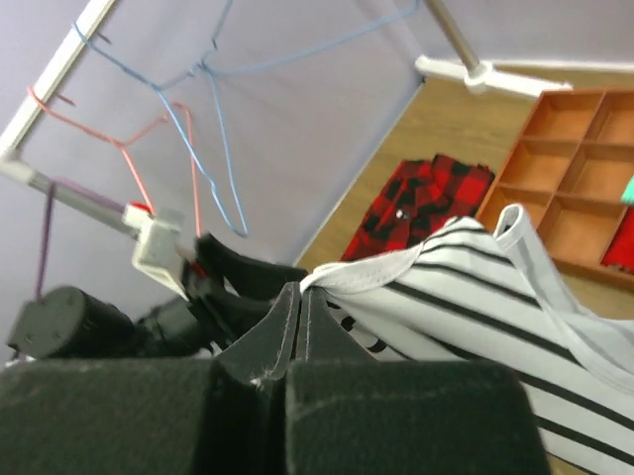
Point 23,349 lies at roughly 28.2 cm from the camera.
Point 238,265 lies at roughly 41.8 cm from the camera.
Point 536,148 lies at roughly 59.2 cm from the camera.
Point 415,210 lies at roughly 68.1 cm from the camera.
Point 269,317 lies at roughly 10.6 cm from the camera.
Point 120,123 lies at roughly 63.5 cm from the camera.
